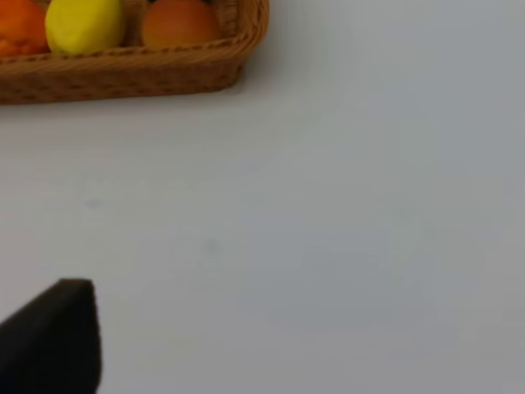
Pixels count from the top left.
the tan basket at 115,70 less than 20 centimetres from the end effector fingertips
nope
